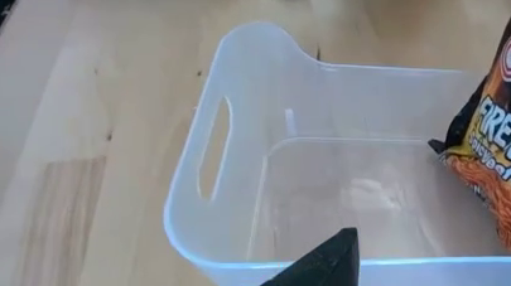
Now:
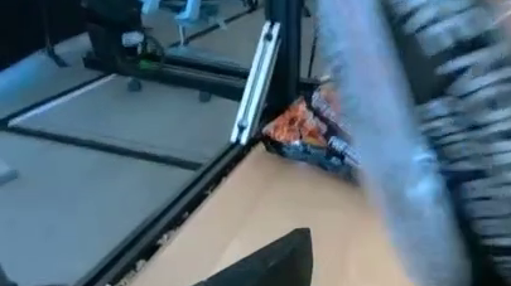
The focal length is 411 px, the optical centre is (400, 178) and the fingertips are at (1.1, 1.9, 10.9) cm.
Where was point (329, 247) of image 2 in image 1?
[175, 33]
